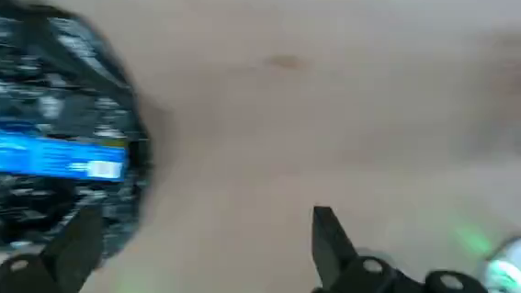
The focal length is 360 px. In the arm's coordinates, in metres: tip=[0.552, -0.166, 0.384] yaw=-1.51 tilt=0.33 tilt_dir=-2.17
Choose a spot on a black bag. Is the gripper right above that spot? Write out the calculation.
Black bag: at (17, 61)
Going straight down, the gripper lands at: (155, 47)
Offset right in the picture ≈ -0.157 m
Offset up in the picture ≈ 0.010 m, ignoring height (the point only appears below the landing spot because of the viewpoint)
Picture right, in the arm's axes = (cos(yaw), sin(yaw)) = (cos(-1.51), sin(-1.51)) = (0.061, -0.998)
Picture up, in the arm's axes = (-sin(yaw), cos(yaw)) = (0.998, 0.061)
Move = offset right × picture right + offset up × picture up = -0.157 × (0.061, -0.998) + 0.010 × (0.998, 0.061) = (0.000, 0.157) m
New position = tip + move = (0.552, -0.166) + (0.000, 0.157) = (0.552, -0.009) m
Distance to move = √(0.000² + 0.157²) = 0.157 m
Lined up (within 0.02 m)? 0.157 ≥ 0.02, so no
